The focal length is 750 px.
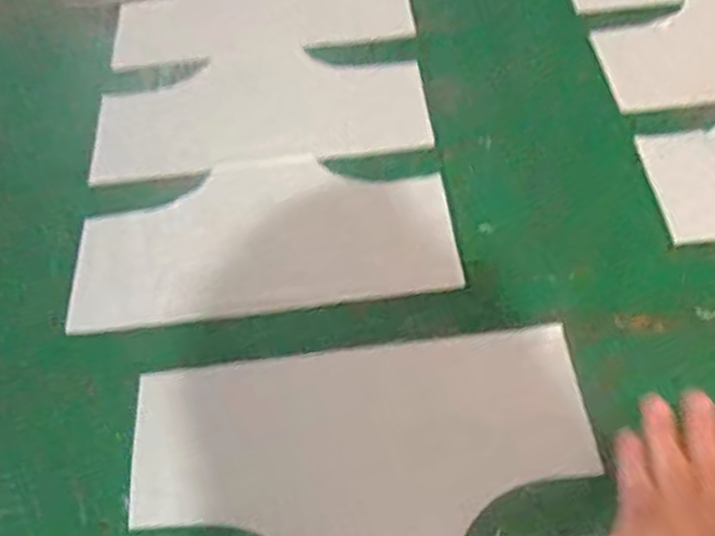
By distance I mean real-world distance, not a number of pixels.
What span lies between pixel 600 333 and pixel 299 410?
0.237 metres

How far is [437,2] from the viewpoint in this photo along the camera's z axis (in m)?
0.842

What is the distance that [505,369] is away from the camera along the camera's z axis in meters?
0.561

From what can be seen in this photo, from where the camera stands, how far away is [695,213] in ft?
2.107

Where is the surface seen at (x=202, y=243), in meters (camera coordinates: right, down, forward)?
(-0.136, -0.022, 0.662)

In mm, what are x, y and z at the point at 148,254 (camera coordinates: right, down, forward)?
(-183, -11, 660)

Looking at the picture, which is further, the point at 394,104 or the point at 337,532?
the point at 394,104

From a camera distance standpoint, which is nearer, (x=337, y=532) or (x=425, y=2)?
(x=337, y=532)

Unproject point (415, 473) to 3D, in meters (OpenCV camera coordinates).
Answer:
(0.041, 0.144, 0.528)

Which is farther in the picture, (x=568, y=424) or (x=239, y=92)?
(x=239, y=92)

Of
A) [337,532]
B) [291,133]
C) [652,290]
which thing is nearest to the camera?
[337,532]

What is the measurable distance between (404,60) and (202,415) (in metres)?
0.445

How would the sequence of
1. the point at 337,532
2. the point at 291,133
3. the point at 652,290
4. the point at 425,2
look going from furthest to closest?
the point at 425,2 > the point at 291,133 > the point at 652,290 > the point at 337,532

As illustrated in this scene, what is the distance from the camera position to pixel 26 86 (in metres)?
0.833

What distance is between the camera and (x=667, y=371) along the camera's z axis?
0.556 metres

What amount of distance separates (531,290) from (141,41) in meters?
0.526

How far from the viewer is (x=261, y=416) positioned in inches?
21.05

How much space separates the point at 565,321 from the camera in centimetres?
58.4

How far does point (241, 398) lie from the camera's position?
1.762 feet

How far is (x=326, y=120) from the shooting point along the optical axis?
751 mm

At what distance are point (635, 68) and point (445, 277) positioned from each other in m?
0.315
